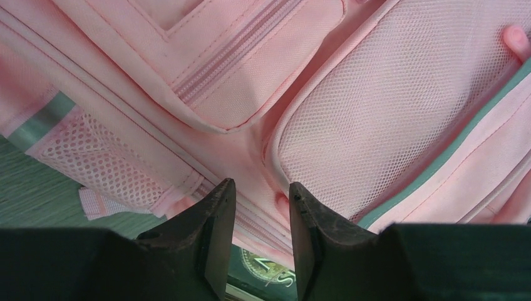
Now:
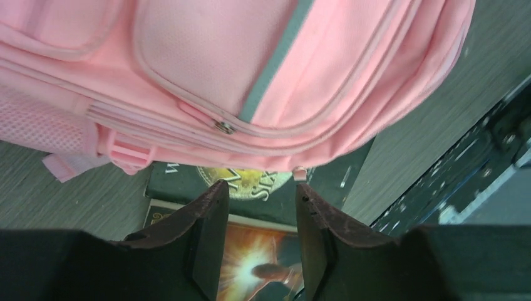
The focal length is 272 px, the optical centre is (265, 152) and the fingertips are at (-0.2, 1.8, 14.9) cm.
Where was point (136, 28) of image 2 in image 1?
[280, 127]
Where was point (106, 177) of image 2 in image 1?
[137, 224]
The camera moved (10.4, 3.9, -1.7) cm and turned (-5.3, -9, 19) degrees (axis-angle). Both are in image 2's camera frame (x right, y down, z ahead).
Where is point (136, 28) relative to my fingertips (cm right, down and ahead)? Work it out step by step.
In image 1: (280, 127)
Lens distortion: small
Corrected for the turn = (280, 127) rotated by (5.3, 9, -19) degrees = (310, 90)
Shift in x = 310 - 136 = 174 px
Pixels from centre = 310 - 265 = 45 px
Depth = (focal length * move right - pixels from centre * move ahead) / shift = (272 * 10.4 - 45 * (-1.7)) / 174 = (2828.8 - (-76.5)) / 174 = 2905.3 / 174 = 16.7 cm
Right of the camera = (x - centre x) * depth / focal length = (136 - 265) * 16.7 / 272 = -7.9 cm
Down from the camera = (y - centre y) * depth / focal length = (28 - 152) * 16.7 / 272 = -7.6 cm
From the fingertips = (right, down, depth) - fingertips = (-7.9, -7.6, 16.7) - (-0.2, 1.8, 14.9) = (-7.7, -9.4, 1.8) cm
Would closing now pinch that exact spot? no
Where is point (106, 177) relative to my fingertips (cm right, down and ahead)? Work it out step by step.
In image 1: (137, 224)
Lens distortion: small
Corrected for the turn = (137, 224) rotated by (5.3, 9, -19) degrees = (211, 223)
Shift in x = 211 - 106 = 105 px
Pixels from centre = 211 - 265 = -54 px
Depth = (focal length * move right - pixels from centre * move ahead) / shift = (272 * 10.4 - (-54) * (-1.7)) / 105 = (2828.8 - 91.8) / 105 = 2737 / 105 = 26.1 cm
Right of the camera ~ -15.5 cm
Down from the camera ~ 2.5 cm
From the fingertips = (right, down, depth) - fingertips = (-15.5, 2.5, 26.1) - (-0.2, 1.8, 14.9) = (-15.3, 0.7, 11.2) cm
Would closing now pinch that exact spot? no
